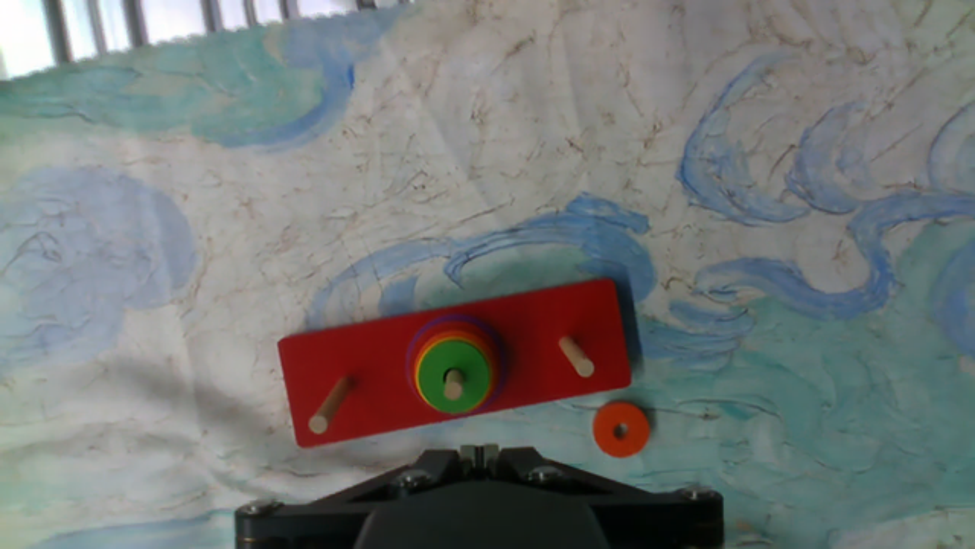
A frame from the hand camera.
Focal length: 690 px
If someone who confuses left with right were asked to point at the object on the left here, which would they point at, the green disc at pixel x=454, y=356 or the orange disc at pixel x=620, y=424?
the orange disc

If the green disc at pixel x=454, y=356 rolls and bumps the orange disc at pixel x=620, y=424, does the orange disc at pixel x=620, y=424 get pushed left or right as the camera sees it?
right

